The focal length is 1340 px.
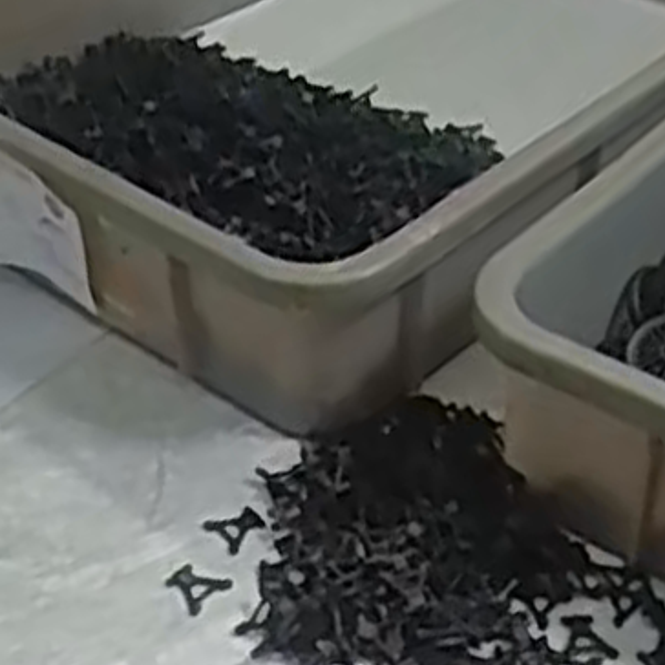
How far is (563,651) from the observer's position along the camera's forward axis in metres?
0.484

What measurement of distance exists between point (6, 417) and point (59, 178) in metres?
0.109

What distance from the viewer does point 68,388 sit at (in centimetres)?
61.2

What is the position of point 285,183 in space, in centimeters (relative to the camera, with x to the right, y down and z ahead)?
(-2.4, -7.8, 70.5)

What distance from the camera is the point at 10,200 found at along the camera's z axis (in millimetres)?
634

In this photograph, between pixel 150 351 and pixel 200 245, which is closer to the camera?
pixel 200 245

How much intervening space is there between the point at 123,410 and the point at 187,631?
14.0 centimetres

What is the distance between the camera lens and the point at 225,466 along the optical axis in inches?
22.34

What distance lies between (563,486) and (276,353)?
0.132m

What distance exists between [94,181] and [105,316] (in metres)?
0.089

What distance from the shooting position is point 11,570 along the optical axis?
1.727ft

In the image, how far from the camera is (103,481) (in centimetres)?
56.5

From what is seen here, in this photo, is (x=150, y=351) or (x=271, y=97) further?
(x=271, y=97)

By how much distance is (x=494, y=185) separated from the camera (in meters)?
0.565

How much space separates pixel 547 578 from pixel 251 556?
0.116 meters

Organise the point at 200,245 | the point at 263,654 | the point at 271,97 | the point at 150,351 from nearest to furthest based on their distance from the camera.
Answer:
the point at 263,654
the point at 200,245
the point at 150,351
the point at 271,97

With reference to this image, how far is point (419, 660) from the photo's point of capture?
0.474 metres

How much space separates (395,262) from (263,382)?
0.103 metres

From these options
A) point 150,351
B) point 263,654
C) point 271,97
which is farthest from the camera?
point 271,97

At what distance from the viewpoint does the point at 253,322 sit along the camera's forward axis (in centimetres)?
56.7

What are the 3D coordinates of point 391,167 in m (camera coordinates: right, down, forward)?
(0.031, -0.086, 0.703)

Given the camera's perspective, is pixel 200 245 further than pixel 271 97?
No

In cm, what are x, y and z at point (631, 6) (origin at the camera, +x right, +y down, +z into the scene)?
(21.5, -23.4, 97.5)
